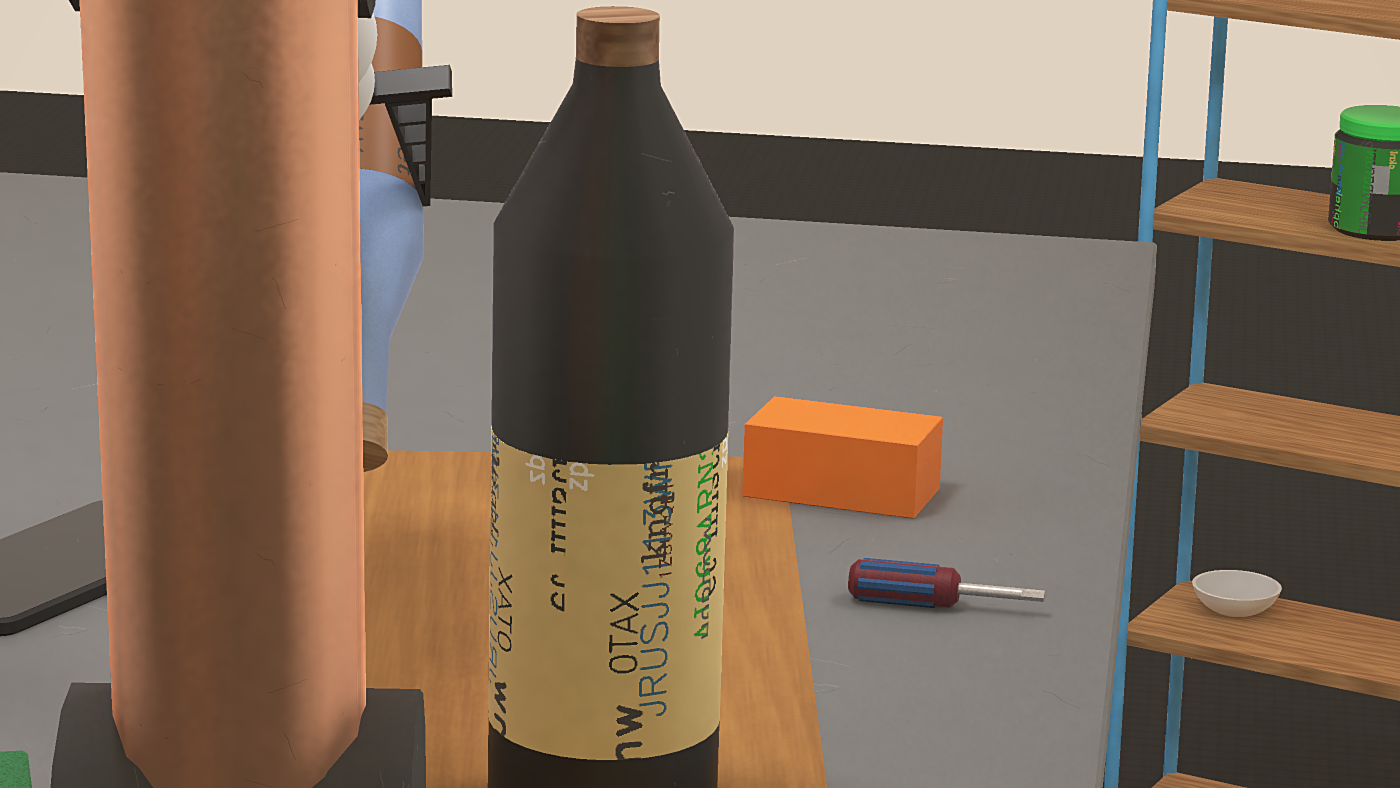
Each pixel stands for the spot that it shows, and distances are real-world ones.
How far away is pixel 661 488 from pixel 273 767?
0.30 m

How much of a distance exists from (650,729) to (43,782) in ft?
0.81

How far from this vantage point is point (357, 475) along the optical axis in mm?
1113

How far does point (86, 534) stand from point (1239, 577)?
1.94m

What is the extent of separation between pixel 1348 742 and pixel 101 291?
279.8 cm

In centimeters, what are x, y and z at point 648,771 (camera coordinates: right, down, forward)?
(-1.9, 14.0, 142.1)

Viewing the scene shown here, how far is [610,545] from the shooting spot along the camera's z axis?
1.39 m

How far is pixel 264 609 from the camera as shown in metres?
1.10

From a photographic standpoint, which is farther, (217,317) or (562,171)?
(562,171)

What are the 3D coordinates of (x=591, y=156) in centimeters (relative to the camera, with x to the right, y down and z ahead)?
(-3.9, -8.5, 136.6)

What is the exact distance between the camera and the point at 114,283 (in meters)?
1.06

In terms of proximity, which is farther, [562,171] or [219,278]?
[562,171]

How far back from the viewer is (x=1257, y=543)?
14.056ft

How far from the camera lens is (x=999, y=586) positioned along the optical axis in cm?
168.8

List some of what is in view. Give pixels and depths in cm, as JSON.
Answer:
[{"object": "block", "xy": [842, 457], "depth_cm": 181.0}]

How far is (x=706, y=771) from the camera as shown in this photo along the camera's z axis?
1443 millimetres

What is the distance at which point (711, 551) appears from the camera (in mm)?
1416

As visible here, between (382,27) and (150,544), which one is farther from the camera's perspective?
(382,27)
